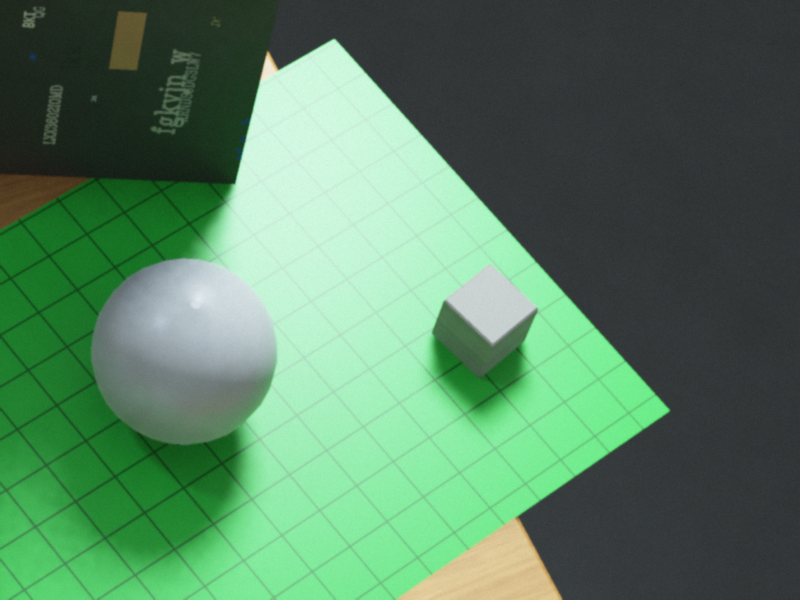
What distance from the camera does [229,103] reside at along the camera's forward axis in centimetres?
108.4

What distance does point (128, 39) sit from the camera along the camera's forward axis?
104.6cm

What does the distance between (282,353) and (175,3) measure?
146 millimetres

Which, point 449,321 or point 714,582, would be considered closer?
point 449,321

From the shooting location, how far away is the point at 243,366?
102.8 centimetres

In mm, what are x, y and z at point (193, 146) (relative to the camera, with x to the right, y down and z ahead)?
(-78, -58, 1107)

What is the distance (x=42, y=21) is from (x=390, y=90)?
122.3 cm

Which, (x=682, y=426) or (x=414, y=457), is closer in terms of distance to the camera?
(x=414, y=457)

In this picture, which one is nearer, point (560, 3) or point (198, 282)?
point (198, 282)

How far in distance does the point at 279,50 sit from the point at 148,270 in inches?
48.06

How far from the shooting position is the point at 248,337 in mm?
1030

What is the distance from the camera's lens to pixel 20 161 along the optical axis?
1109 millimetres

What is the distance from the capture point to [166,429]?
40.69 inches

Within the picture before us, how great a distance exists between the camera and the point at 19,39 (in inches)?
41.00

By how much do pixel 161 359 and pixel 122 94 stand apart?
0.370 feet

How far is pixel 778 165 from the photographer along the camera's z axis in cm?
227.8

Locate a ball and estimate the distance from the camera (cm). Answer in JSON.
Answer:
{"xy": [184, 351], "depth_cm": 101.9}

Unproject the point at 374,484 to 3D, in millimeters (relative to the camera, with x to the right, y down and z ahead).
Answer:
(-9, 68, 1076)
